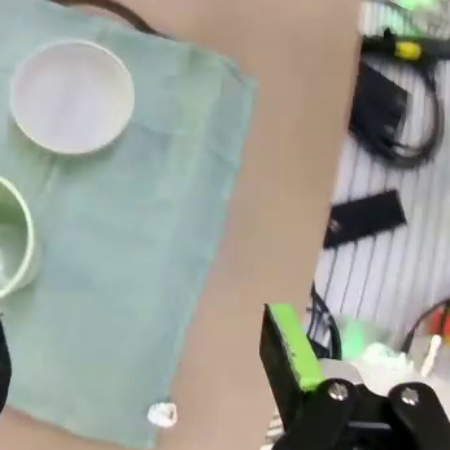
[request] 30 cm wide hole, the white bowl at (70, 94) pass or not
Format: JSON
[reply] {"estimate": true}
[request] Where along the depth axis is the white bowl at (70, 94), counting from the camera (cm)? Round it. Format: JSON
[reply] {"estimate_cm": 47}
